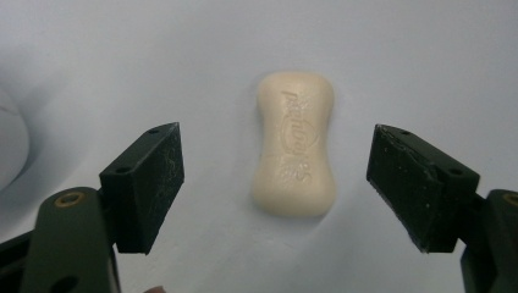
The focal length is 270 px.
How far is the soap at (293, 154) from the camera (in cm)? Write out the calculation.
Physical span ≈ 9.2 cm
Endpoints: (293, 71), (293, 216)
Span in the image = 216 - 71 = 145 px
Distance = focal length * physical span / span in the image = 270 * 9.2 / 145 = 17.1 cm
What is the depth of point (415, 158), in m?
0.081
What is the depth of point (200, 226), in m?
0.179
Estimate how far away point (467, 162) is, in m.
0.185
